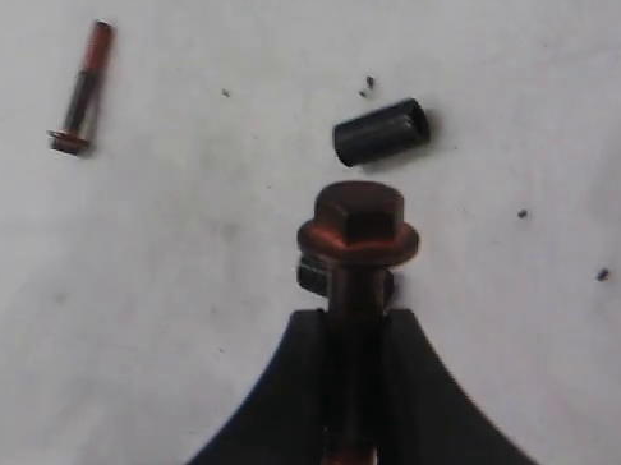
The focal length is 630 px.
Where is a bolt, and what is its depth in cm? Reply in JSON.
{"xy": [70, 139], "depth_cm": 33.4}
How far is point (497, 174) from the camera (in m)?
0.22
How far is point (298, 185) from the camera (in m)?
0.27
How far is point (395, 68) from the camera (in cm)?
25.0
